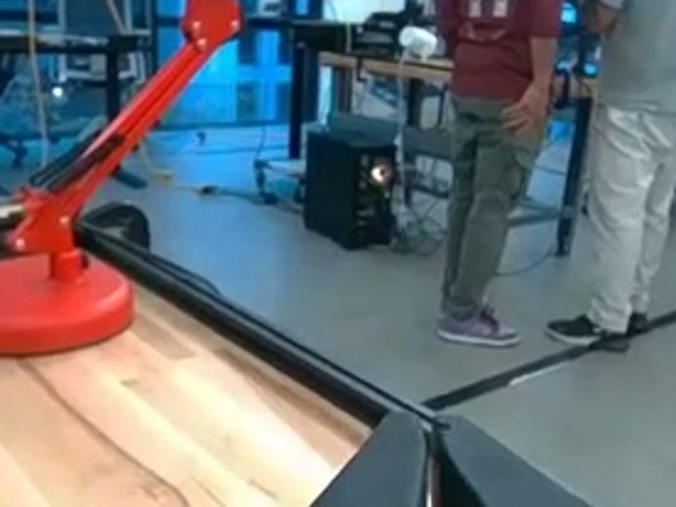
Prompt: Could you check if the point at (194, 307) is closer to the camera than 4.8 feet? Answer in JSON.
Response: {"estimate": true}

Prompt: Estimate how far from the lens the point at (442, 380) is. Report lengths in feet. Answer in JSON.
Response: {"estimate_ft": 7.2}

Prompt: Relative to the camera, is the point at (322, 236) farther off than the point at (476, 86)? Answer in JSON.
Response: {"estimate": true}

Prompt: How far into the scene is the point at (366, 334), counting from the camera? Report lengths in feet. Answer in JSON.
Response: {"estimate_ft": 8.0}

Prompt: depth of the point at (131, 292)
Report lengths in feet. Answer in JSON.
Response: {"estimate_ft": 2.0}

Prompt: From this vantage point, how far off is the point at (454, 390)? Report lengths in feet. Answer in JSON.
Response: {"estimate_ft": 7.0}

